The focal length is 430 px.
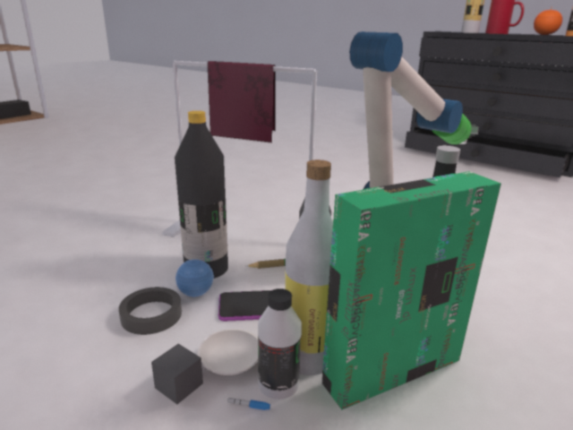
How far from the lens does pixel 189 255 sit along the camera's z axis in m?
0.822

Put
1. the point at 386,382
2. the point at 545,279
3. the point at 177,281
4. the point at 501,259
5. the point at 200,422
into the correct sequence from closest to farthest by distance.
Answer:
the point at 200,422, the point at 386,382, the point at 177,281, the point at 545,279, the point at 501,259

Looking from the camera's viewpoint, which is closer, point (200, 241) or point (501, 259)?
point (200, 241)

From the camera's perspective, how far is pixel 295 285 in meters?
0.566

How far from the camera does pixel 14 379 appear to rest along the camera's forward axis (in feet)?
1.963

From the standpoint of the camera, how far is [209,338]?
0.655 metres

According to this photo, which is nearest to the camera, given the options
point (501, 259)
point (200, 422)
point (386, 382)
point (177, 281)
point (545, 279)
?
point (200, 422)

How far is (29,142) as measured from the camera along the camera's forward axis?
67.10 inches

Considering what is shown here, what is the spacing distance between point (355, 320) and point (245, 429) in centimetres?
19.3

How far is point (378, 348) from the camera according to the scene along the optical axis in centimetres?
54.6

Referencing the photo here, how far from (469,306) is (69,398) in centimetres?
55.3

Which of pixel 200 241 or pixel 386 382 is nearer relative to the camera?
pixel 386 382

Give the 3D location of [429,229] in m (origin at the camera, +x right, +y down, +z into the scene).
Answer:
(0.166, 0.017, 0.505)

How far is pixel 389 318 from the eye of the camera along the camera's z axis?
53.5 cm

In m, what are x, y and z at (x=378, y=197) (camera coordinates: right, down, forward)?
(0.101, -0.019, 0.480)

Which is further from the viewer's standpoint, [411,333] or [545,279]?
[545,279]

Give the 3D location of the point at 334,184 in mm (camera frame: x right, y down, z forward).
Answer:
(148, -96, 1344)

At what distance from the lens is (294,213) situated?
3.712 feet

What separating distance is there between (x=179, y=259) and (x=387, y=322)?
509 millimetres

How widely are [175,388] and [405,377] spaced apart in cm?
30.9

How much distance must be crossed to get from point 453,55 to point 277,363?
1330mm

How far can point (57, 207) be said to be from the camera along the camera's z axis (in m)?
1.137

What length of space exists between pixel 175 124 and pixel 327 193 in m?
1.661
